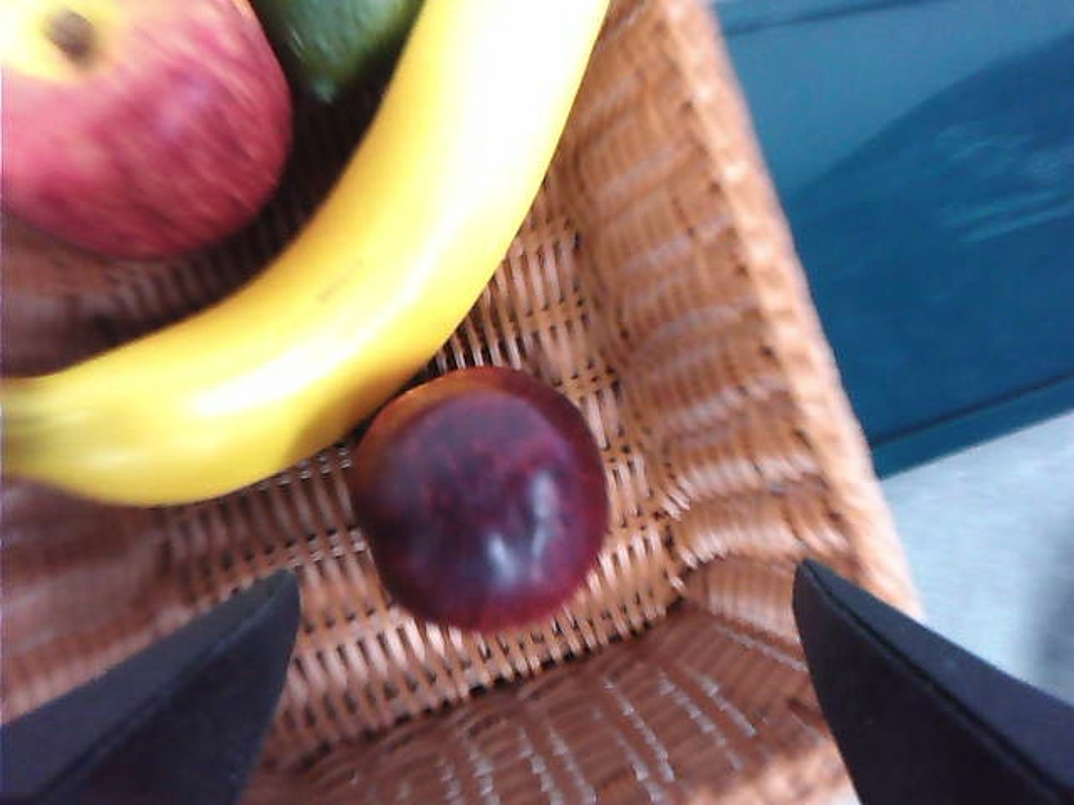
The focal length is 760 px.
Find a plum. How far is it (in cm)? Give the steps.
Pixel: (482, 497)
Edges: (435, 380), (533, 620)
Size in the image = sqrt((533 - 435)**2 + (620 - 380)**2) = 259 px
Actual size ~ 5.6 cm
Distance from the camera = focal length * actual size / size in the image = 760 * 5.6 / 259 = 16.4 cm
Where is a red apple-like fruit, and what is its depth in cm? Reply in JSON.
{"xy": [143, 126], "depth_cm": 14.9}
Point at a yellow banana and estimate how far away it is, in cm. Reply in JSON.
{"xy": [321, 321], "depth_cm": 16.8}
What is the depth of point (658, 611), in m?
0.219
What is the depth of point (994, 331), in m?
0.260
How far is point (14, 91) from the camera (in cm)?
14.4
